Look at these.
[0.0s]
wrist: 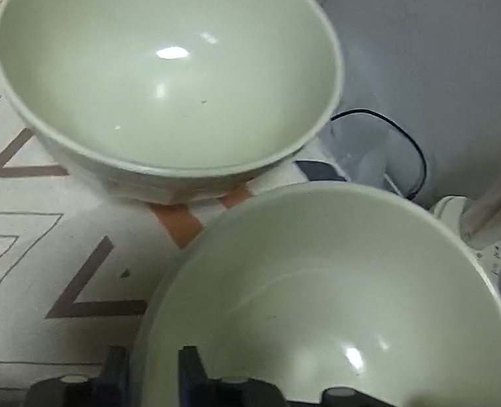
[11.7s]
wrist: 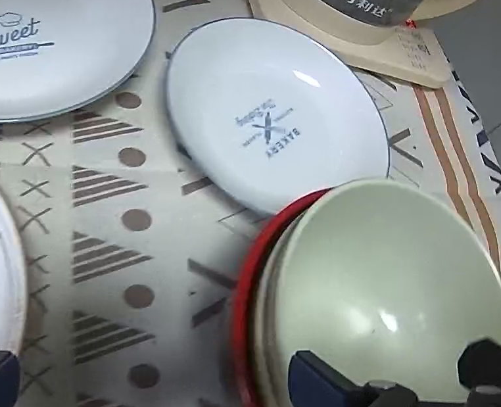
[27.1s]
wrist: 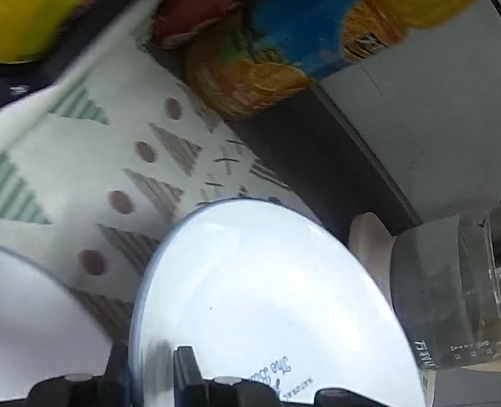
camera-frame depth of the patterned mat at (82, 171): 28.0 centimetres
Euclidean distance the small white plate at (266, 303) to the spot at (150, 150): 16.0 centimetres
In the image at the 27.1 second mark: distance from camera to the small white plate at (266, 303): 21.2 centimetres
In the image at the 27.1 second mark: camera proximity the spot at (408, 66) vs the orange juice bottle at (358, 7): The orange juice bottle at (358, 7)
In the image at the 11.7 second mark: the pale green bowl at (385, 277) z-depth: 27.4 centimetres
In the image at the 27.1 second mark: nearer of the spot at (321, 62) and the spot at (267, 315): The spot at (267, 315)
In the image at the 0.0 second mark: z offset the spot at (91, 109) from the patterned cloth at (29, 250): 3.7 centimetres
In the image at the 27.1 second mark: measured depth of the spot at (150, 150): 32.9 centimetres
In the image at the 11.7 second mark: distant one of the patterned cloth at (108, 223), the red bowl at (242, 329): The patterned cloth
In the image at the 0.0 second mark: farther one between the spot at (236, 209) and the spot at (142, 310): The spot at (142, 310)
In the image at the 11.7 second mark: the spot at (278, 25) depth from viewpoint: 37.1 centimetres
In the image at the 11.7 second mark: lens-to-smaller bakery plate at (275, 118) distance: 36.2 centimetres
